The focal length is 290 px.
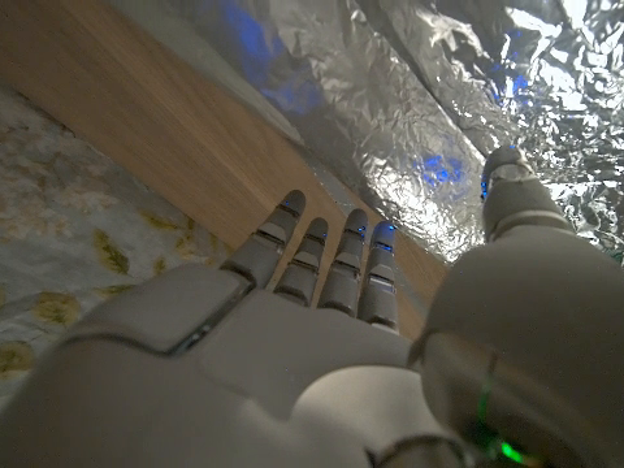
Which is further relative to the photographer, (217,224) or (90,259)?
(217,224)

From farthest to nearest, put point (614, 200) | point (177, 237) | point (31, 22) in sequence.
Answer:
point (177, 237) > point (31, 22) > point (614, 200)

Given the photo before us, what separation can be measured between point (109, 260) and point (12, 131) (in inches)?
5.11

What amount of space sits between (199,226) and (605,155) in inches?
17.11

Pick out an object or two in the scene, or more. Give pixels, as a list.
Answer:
- foil [559, 91]

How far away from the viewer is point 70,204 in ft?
1.09

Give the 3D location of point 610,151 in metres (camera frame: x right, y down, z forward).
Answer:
(0.146, -0.038, 0.122)

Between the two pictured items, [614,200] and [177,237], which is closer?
[614,200]

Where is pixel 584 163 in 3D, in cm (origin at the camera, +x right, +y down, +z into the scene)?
(14.2, -3.4, 13.2)

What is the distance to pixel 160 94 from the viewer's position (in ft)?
0.78

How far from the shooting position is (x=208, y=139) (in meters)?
0.26

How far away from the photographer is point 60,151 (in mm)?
337

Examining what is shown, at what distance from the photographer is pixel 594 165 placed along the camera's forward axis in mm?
130

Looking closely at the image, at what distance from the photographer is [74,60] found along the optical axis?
0.24 m

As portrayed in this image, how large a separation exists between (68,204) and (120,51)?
0.597 ft

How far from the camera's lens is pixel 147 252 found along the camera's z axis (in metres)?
0.38

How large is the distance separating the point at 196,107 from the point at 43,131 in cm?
20.0

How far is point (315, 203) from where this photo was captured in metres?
0.27
